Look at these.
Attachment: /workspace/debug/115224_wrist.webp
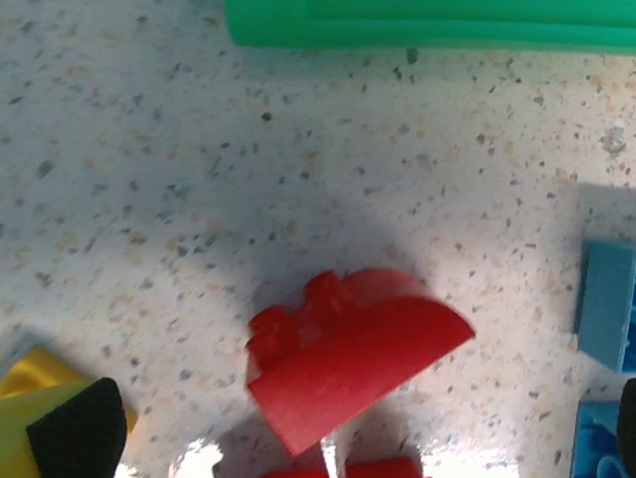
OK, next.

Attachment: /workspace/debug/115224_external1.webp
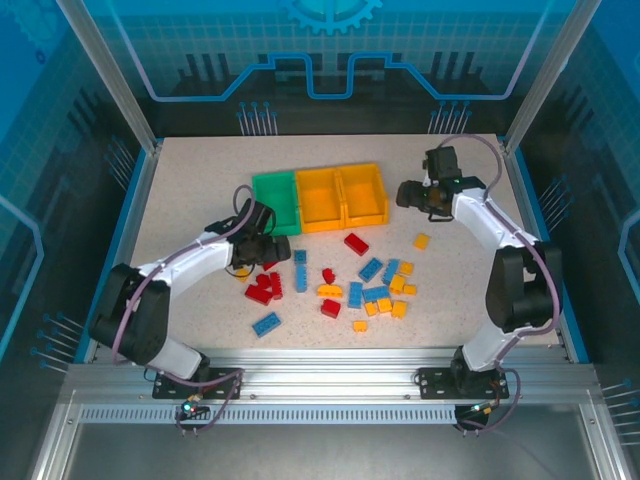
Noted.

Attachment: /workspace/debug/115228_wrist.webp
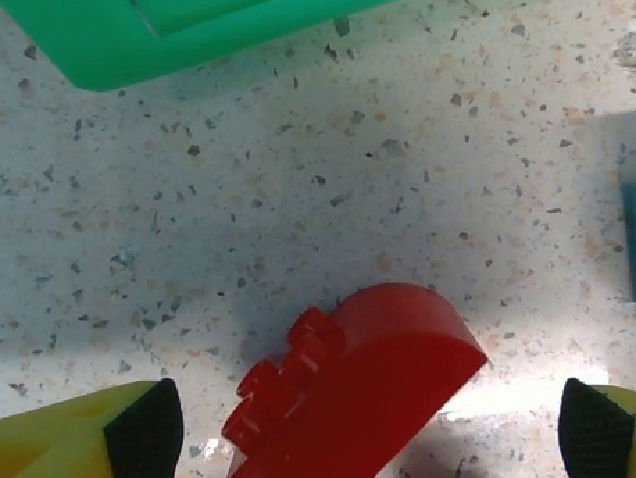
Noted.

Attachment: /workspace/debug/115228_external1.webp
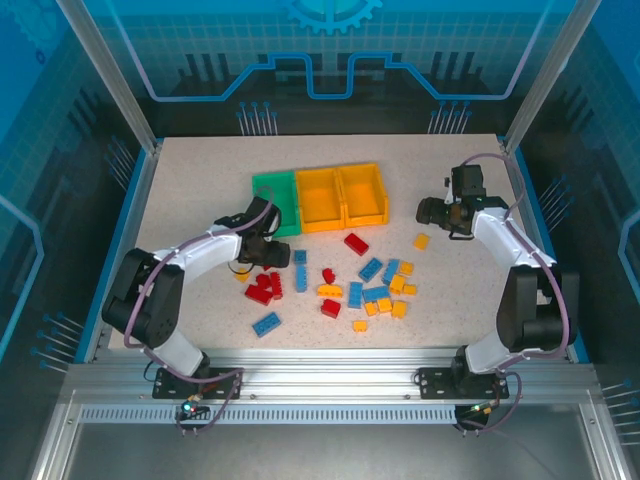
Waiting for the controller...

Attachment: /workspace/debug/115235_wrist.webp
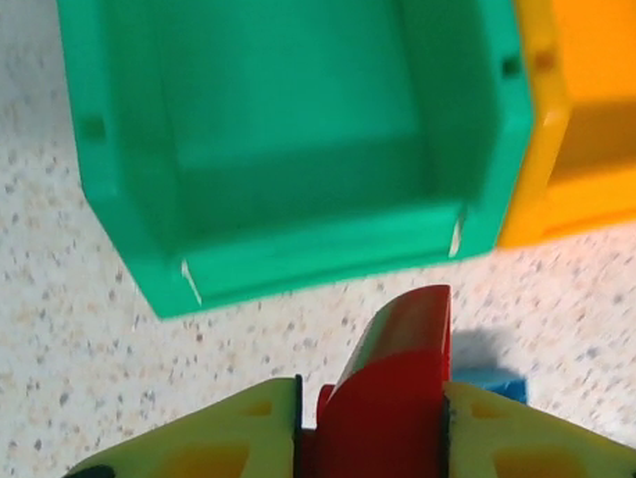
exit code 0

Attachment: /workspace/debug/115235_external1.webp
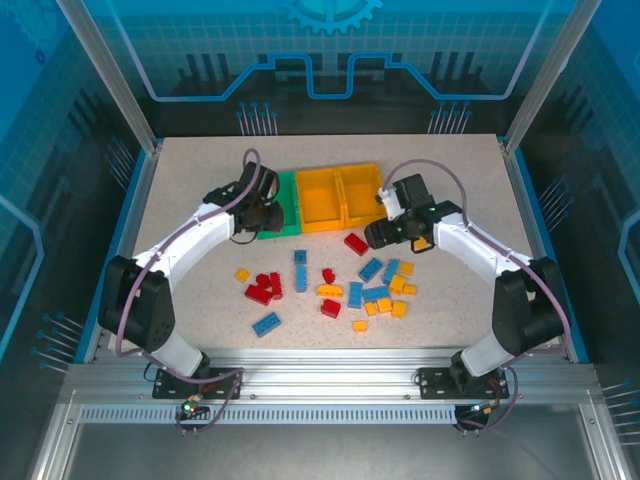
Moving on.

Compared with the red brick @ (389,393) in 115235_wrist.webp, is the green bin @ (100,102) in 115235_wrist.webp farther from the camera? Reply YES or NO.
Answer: YES.
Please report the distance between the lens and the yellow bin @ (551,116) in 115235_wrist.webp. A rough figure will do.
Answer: 14 cm.
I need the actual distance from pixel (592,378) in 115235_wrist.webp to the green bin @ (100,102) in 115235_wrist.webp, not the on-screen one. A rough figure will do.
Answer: 22 cm.
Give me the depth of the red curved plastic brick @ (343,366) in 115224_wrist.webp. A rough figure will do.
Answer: 12 cm.
